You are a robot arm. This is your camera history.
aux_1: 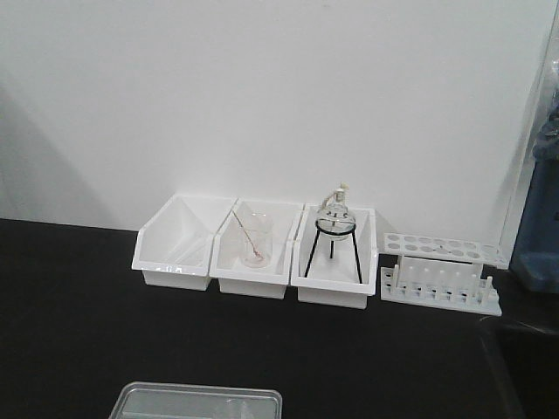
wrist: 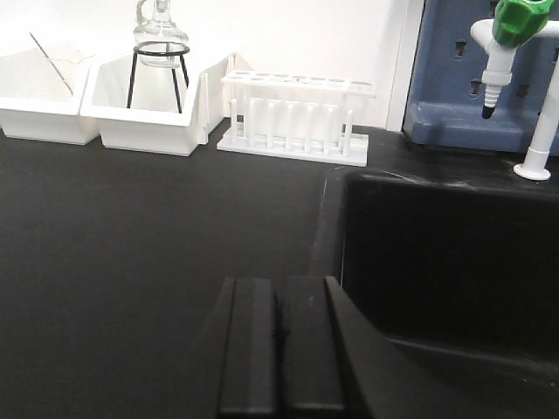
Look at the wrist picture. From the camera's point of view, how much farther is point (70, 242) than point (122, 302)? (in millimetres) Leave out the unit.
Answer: 70
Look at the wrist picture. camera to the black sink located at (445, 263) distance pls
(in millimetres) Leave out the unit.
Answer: 610
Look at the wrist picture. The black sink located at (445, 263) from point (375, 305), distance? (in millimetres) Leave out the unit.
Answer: 125
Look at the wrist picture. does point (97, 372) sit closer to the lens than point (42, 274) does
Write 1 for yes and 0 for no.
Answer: 1
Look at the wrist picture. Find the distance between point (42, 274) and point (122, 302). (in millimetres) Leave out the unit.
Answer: 87
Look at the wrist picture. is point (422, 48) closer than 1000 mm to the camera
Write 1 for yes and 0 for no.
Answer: 1
